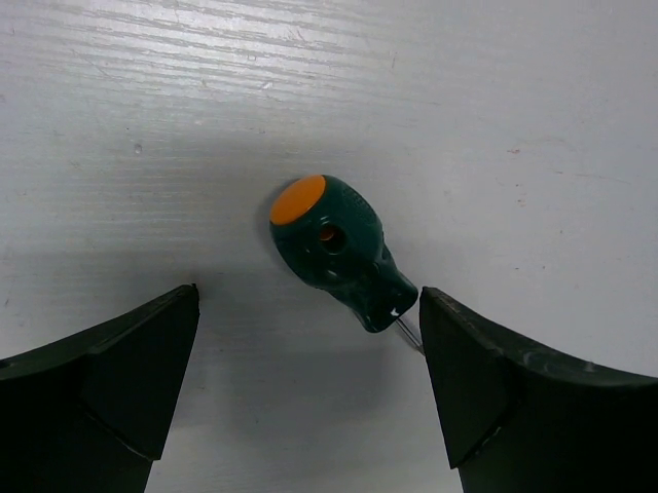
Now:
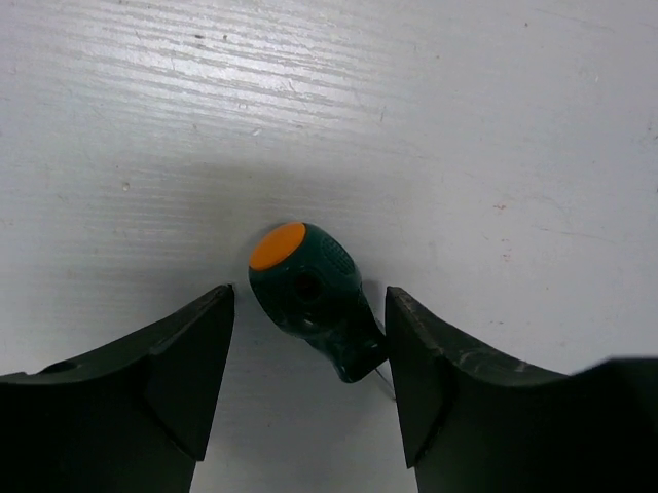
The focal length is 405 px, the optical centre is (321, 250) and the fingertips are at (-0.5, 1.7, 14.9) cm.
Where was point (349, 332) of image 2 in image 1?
[373, 281]
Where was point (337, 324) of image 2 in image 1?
[362, 273]
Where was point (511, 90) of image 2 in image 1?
[523, 28]
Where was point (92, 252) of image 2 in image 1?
[108, 218]
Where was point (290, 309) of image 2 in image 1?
[314, 261]
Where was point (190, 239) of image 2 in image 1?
[206, 200]
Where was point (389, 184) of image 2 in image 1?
[402, 133]
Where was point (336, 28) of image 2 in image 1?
out of view
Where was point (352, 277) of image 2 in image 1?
[374, 226]
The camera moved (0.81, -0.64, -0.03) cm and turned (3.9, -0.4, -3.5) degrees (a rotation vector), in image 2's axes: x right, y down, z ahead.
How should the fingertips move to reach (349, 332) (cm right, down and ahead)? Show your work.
In image 1: (373, 281)
Lens distortion: small
With the camera's turn undone = (373, 281) rotated by (-3.9, 0.4, 3.5) degrees = (373, 312)
Parallax in x = 373 - 349 = 24 px
Pixels from centre = 373 - 321 = 52 px
Depth = (focal length × move right - pixels from centre × move ahead) / parallax = (405 × 0.81 - 52 × (-0.03)) / 24 = (328.05 - (-1.56)) / 24 = 329.61 / 24 = 13.7 cm
Right of the camera = (x - centre x) × depth / focal length = (349 - 321) × 13.7 / 405 = 0.9 cm
Down from the camera = (y - centre y) × depth / focal length = (332 - 250) × 13.7 / 405 = 2.8 cm
Offset = (right, down, depth) - fingertips = (0.9, 2.8, 13.7) - (-0.5, 1.7, 14.9) = (1.4, 1.1, -1.2) cm
Would the fingertips close on that exact spot? yes
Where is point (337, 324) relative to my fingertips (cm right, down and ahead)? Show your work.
In image 1: (362, 273)
Lens distortion: small
With the camera's turn undone = (362, 273) rotated by (-3.9, 0.4, 3.5) degrees = (363, 303)
Parallax in x = 363 - 337 = 26 px
Pixels from centre = 363 - 321 = 42 px
Depth = (focal length × move right - pixels from centre × move ahead) / parallax = (405 × 0.81 - 42 × (-0.03)) / 26 = (328.05 - (-1.26)) / 26 = 329.31 / 26 = 12.7 cm
Right of the camera = (x - centre x) × depth / focal length = (337 - 321) × 12.7 / 405 = 0.5 cm
Down from the camera = (y - centre y) × depth / focal length = (324 - 250) × 12.7 / 405 = 2.3 cm
Offset = (right, down, depth) - fingertips = (0.5, 2.3, 12.7) - (-0.5, 1.7, 14.9) = (1.0, 0.6, -2.2) cm
Would the fingertips close on that exact spot? maybe
